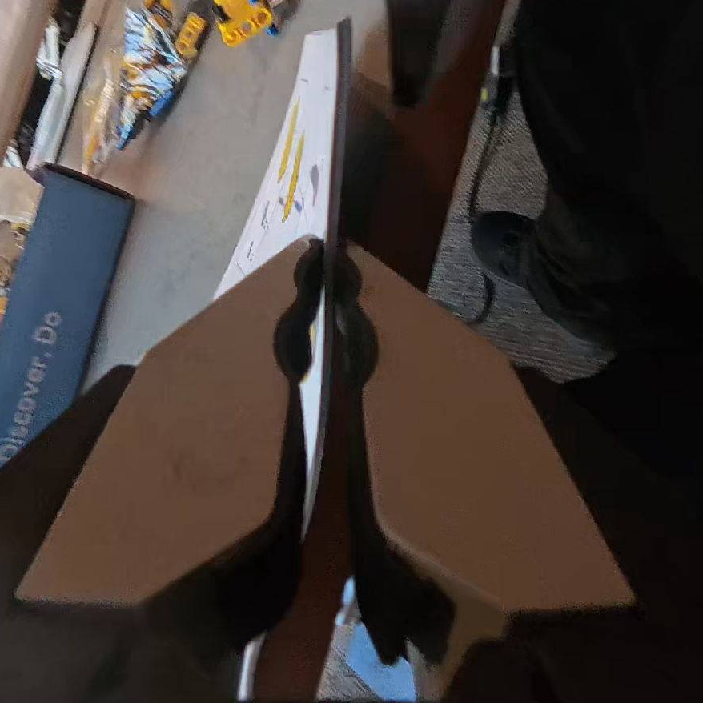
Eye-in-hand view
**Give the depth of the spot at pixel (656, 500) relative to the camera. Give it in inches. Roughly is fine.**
3 in.

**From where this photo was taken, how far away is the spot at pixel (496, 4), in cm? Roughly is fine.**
21 cm.

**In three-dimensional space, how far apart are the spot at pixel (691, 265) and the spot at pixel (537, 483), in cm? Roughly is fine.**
20 cm.

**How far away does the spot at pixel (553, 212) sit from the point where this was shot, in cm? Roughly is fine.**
38 cm.

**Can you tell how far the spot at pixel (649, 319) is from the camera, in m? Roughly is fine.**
0.35 m.

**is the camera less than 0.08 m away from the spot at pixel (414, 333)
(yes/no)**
No.

